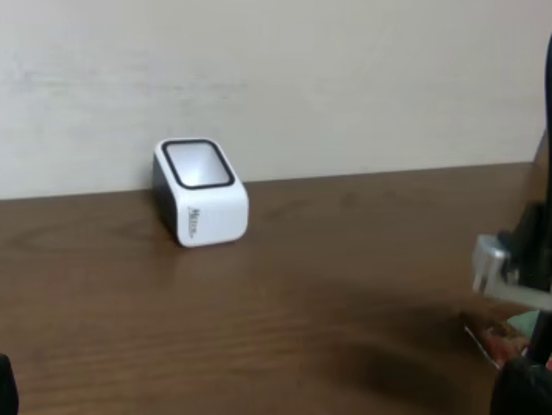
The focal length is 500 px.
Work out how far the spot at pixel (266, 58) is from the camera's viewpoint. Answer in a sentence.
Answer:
The distance between the lens and the spot at pixel (266, 58) is 68cm.
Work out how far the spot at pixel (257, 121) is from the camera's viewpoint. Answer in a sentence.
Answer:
The distance between the lens and the spot at pixel (257, 121) is 72cm.
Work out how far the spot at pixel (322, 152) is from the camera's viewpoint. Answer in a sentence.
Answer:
The distance between the lens and the spot at pixel (322, 152) is 80cm.
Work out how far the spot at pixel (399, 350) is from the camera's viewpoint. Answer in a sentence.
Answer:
The distance between the lens and the spot at pixel (399, 350) is 47cm.
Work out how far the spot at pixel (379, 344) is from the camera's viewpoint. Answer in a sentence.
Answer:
The distance between the lens and the spot at pixel (379, 344) is 48cm.
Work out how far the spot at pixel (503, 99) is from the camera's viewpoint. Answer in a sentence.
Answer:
The distance between the lens and the spot at pixel (503, 99) is 96cm.
